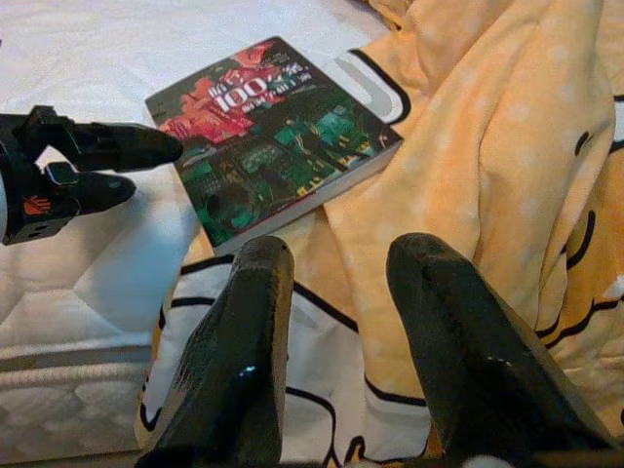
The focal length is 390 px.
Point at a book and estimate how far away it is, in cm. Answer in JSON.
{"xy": [273, 132], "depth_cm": 29.4}
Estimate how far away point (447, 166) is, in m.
0.237
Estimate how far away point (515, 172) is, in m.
0.220
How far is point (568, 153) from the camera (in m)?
0.223
